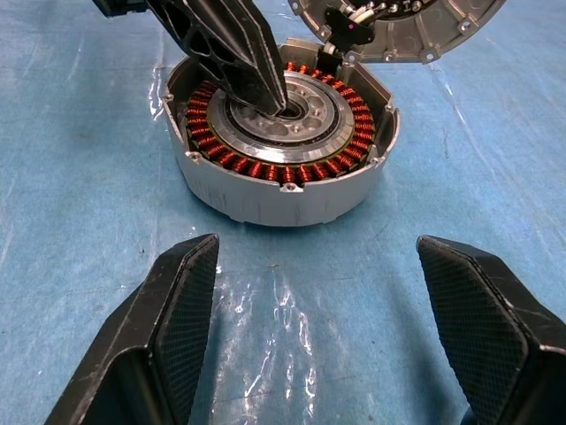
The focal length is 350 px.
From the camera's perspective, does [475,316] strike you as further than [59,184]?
No

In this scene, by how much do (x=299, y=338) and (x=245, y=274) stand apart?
0.03 m

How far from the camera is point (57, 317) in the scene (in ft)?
0.35

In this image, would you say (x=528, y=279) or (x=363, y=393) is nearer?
(x=363, y=393)

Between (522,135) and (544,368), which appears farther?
(522,135)

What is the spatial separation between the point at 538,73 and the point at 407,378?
23.9cm

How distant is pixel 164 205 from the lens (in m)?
0.14

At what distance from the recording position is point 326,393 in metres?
0.11

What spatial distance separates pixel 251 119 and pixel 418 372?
10.8 cm

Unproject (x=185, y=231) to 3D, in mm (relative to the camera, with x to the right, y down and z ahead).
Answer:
(-35, 6, 131)

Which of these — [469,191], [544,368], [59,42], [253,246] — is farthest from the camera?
[59,42]

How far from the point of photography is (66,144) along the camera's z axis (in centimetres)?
14.9

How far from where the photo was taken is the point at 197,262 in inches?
3.26

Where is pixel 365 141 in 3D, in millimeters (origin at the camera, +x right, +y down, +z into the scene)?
(35, -30, 140)

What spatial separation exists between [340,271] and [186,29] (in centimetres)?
10.6

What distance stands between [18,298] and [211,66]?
0.345ft

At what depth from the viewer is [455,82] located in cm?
21.9

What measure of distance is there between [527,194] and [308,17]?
135 millimetres

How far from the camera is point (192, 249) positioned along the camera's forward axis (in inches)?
3.35

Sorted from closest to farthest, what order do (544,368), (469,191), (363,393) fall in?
(544,368) → (363,393) → (469,191)

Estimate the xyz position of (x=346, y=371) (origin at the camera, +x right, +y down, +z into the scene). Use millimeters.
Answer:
(21, 49, 110)

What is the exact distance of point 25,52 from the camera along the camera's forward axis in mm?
184

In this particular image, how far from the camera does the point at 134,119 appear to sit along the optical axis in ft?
0.53
